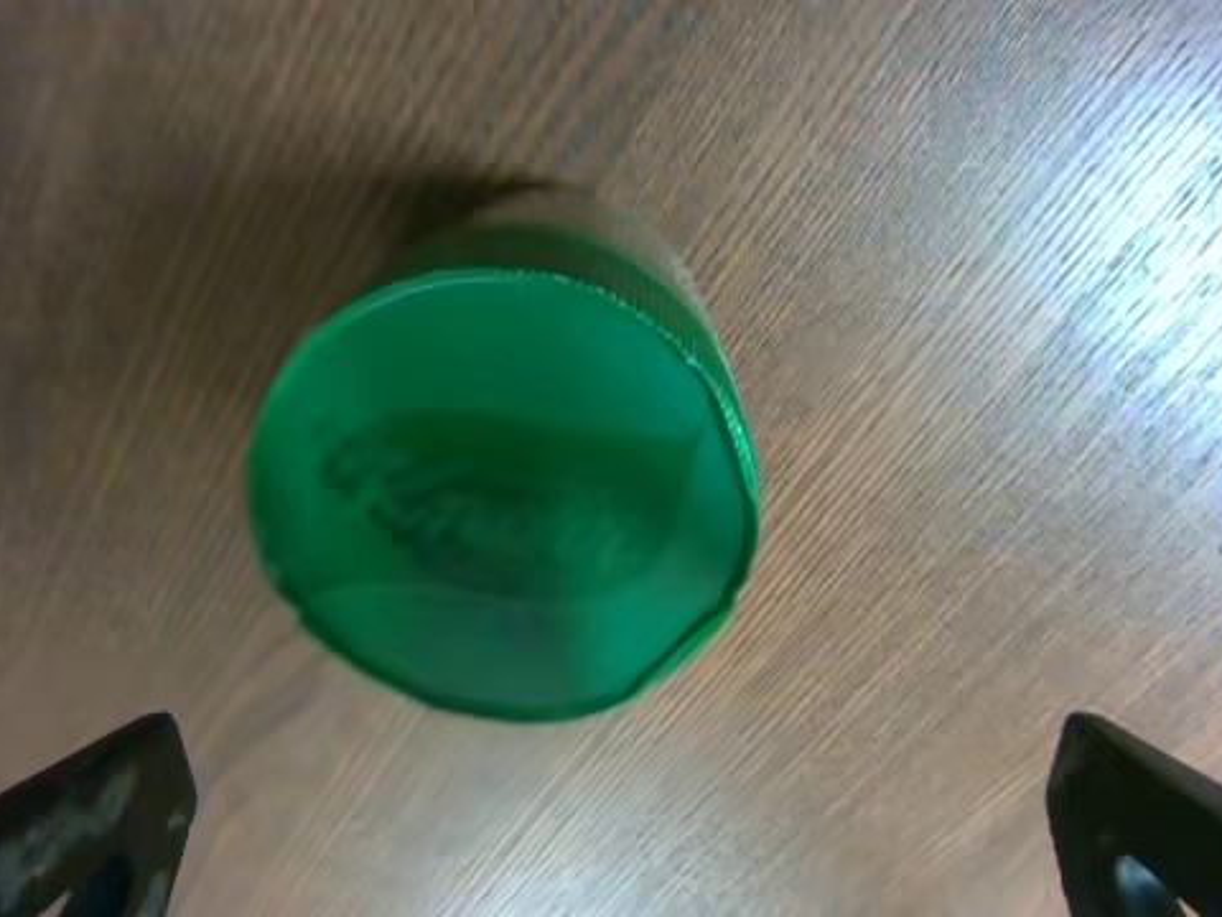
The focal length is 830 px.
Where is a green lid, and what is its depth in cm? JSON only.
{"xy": [502, 462], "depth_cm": 10.3}
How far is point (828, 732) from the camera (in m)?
0.23
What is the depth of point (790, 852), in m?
0.25
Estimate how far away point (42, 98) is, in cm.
16.1
